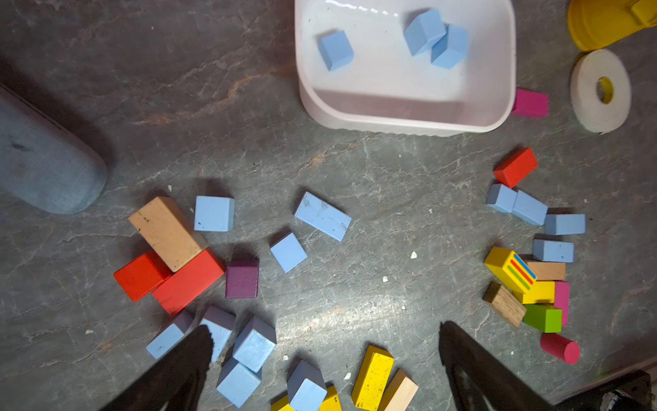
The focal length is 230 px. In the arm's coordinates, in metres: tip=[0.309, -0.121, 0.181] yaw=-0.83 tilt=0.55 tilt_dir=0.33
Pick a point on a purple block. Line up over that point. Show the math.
Purple block: at (243, 271)
Where the gripper would land: (290, 259)
Error right in the image ~ -0.046 m
Error up in the image ~ -0.006 m
Image right, in the arm's axes = (cos(yaw), sin(yaw)) = (cos(-0.83), sin(-0.83)) = (0.675, -0.738)
Image up, in the arm's axes = (-sin(yaw), cos(yaw)) = (0.738, 0.675)
Move = error right * image right + error up * image up = -0.046 * (0.675, -0.738) + (-0.006) * (0.738, 0.675) = (-0.035, 0.030) m
Goal = tip + move = (0.309, -0.121) + (-0.035, 0.030) = (0.274, -0.091) m
Length of the move = sqrt((-0.035)**2 + 0.030**2) = 0.046 m
Lined up to begin with (within 0.02 m)? 0.046 >= 0.02, so no
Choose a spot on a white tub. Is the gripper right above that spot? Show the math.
White tub: at (391, 93)
Where the gripper would land: (290, 259)
Error right in the image ~ 0.126 m
Error up in the image ~ 0.187 m
Image right, in the arm's axes = (cos(yaw), sin(yaw)) = (cos(-0.83), sin(-0.83)) = (0.675, -0.738)
Image up, in the arm's axes = (-sin(yaw), cos(yaw)) = (0.738, 0.675)
Move = error right * image right + error up * image up = 0.126 * (0.675, -0.738) + 0.187 * (0.738, 0.675) = (0.223, 0.033) m
Goal = tip + move = (0.309, -0.121) + (0.223, 0.033) = (0.532, -0.088) m
Length of the move = sqrt(0.223**2 + 0.033**2) = 0.225 m
Lined up (within 0.02 m)? 0.225 >= 0.02, so no
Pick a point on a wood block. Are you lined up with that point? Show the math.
Wood block: at (160, 221)
Where the gripper would land: (290, 259)
Error right in the image ~ -0.116 m
Error up in the image ~ 0.039 m
Image right, in the arm's axes = (cos(yaw), sin(yaw)) = (cos(-0.83), sin(-0.83)) = (0.675, -0.738)
Image up, in the arm's axes = (-sin(yaw), cos(yaw)) = (0.738, 0.675)
Move = error right * image right + error up * image up = -0.116 * (0.675, -0.738) + 0.039 * (0.738, 0.675) = (-0.050, 0.112) m
Goal = tip + move = (0.309, -0.121) + (-0.050, 0.112) = (0.259, -0.009) m
Length of the move = sqrt((-0.050)**2 + 0.112**2) = 0.123 m
Lined up (within 0.02 m)? 0.123 >= 0.02, so no
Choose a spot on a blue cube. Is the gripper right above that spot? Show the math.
Blue cube: at (450, 49)
Where the gripper would land: (290, 259)
Error right in the image ~ 0.188 m
Error up in the image ~ 0.229 m
Image right, in the arm's axes = (cos(yaw), sin(yaw)) = (cos(-0.83), sin(-0.83)) = (0.675, -0.738)
Image up, in the arm's axes = (-sin(yaw), cos(yaw)) = (0.738, 0.675)
Move = error right * image right + error up * image up = 0.188 * (0.675, -0.738) + 0.229 * (0.738, 0.675) = (0.296, 0.016) m
Goal = tip + move = (0.309, -0.121) + (0.296, 0.016) = (0.605, -0.105) m
Length of the move = sqrt(0.296**2 + 0.016**2) = 0.296 m
Lined up (within 0.02 m)? 0.296 >= 0.02, so no
